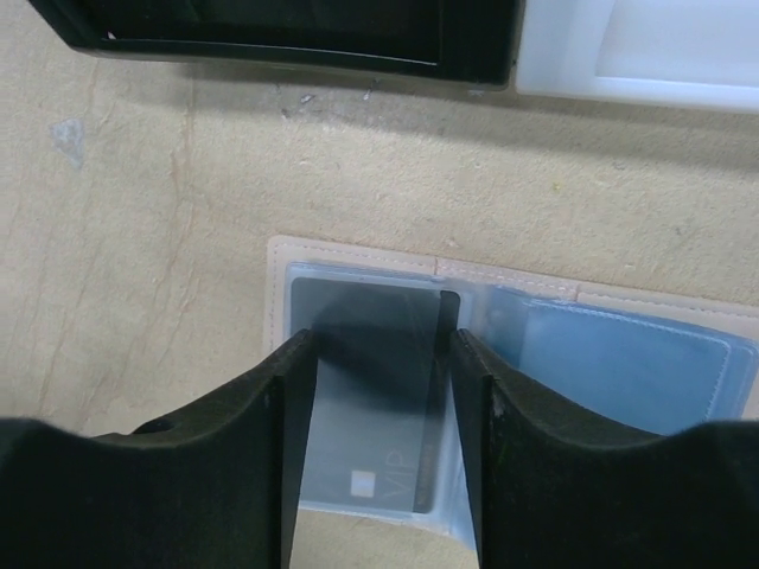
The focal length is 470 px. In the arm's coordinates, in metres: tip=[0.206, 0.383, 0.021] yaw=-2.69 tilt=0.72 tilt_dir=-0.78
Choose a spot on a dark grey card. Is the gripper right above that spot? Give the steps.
Dark grey card: pixel (368, 320)
Going straight down, the gripper lands at: (388, 335)
Offset right in the picture ≈ -0.008 m
Offset up in the picture ≈ 0.005 m
Picture right, in the arm's axes = (cos(yaw), sin(yaw)) = (cos(-2.69), sin(-2.69)) = (-0.900, -0.436)
Picture up, in the arm's axes = (-sin(yaw), cos(yaw)) = (0.436, -0.900)
Move = offset right · picture right + offset up · picture up = -0.008 · (-0.900, -0.436) + 0.005 · (0.436, -0.900) = (0.009, -0.001) m
Goal = tip + move = (0.206, 0.383) + (0.009, -0.001) = (0.215, 0.382) m
Length of the move = √(0.009² + (-0.001)²) = 0.009 m
Lined up (within 0.02 m)? 0.009 < 0.02, so yes
